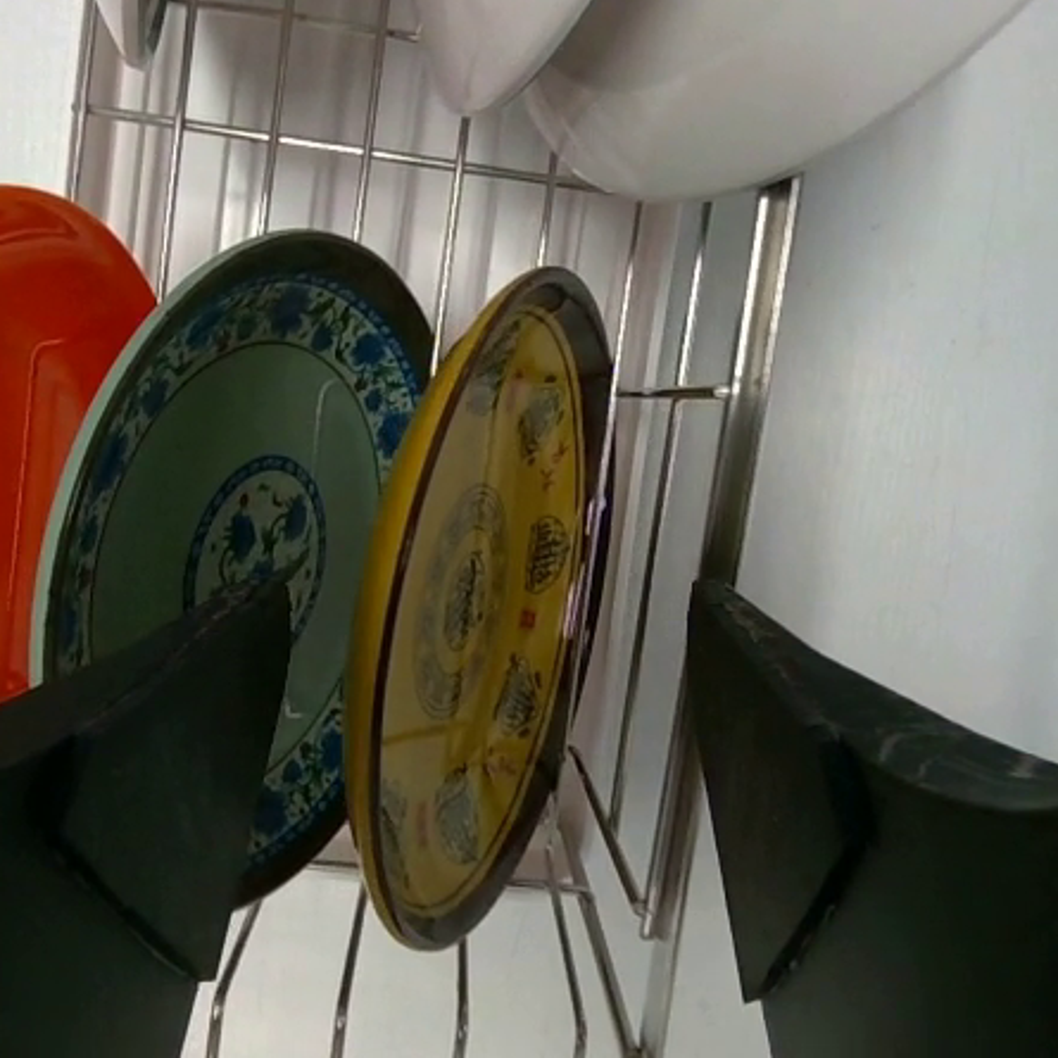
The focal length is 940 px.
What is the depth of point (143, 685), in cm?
9.7
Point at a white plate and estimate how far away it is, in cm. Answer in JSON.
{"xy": [738, 46], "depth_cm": 16.0}
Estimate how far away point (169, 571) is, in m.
0.189
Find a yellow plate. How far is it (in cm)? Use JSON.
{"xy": [469, 616], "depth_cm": 22.6}
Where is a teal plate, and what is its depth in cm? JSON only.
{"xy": [246, 422], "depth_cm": 20.4}
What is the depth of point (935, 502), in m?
0.324
